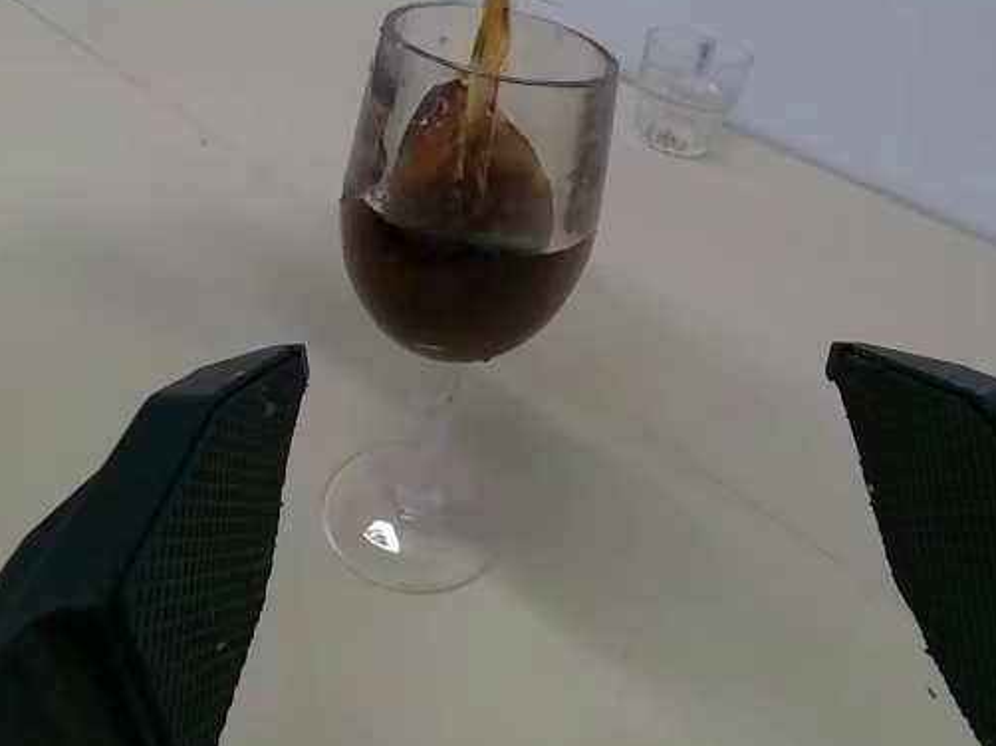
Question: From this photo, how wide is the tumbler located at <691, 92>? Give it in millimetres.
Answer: Roughly 72 mm

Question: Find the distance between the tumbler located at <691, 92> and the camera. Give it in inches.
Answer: Roughly 22.9 in

